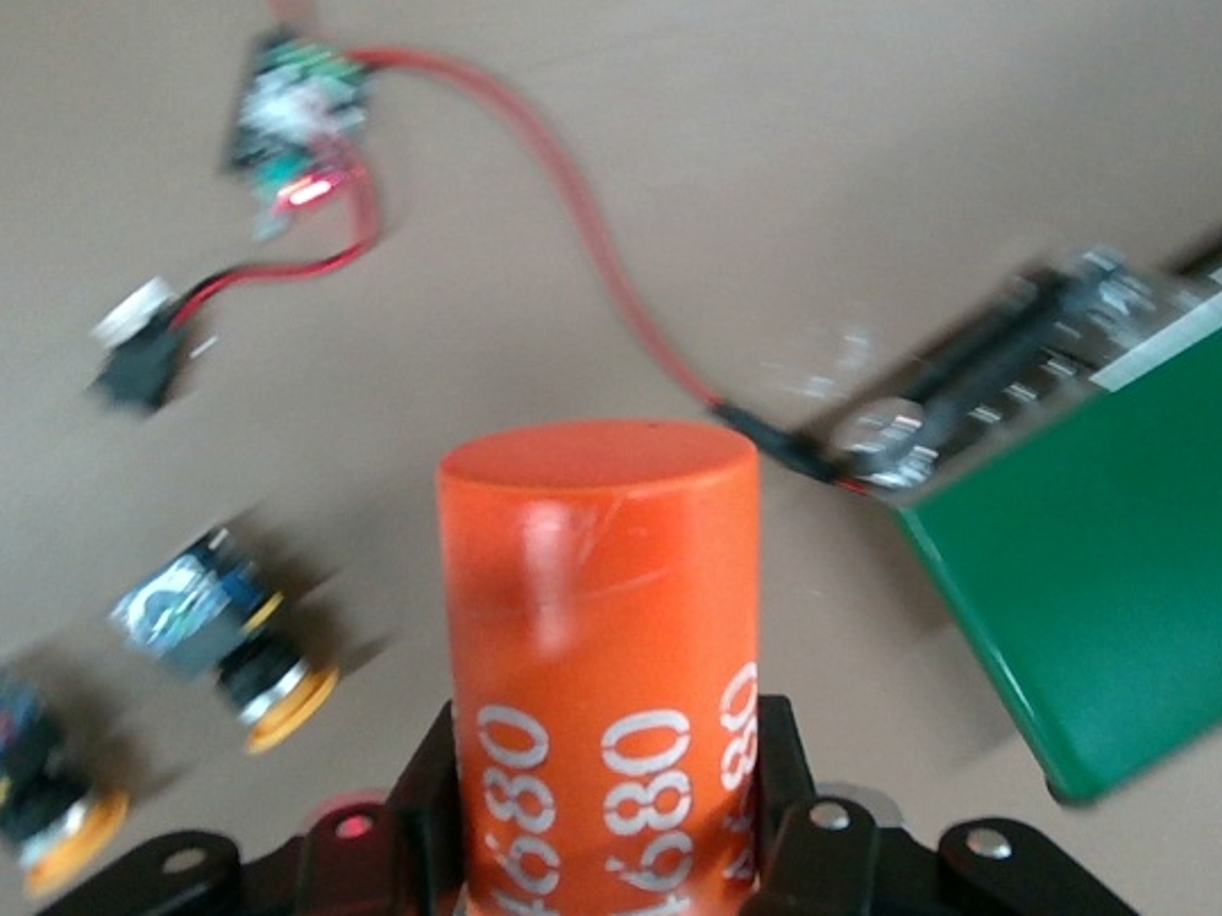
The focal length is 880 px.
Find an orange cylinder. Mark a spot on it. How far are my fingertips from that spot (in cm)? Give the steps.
Where the fingertips would meet: pixel (618, 743), depth ≈ 16.4 cm
Orange cylinder: pixel (599, 536), depth ≈ 10.8 cm
Ahead = object depth − fingertip depth = 10.8 − 16.4 = -5.6 cm
Right of the fingertips ≈ 0.1 cm
Down from the fingertips ≈ -4.7 cm
Straight-line distance = √(ahead² + right² + down²) = √((-5.6)² + 0.1² + (-4.7)²) = 7.3 cm
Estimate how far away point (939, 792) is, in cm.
41.0
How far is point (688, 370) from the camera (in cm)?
34.2
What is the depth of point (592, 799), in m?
0.115
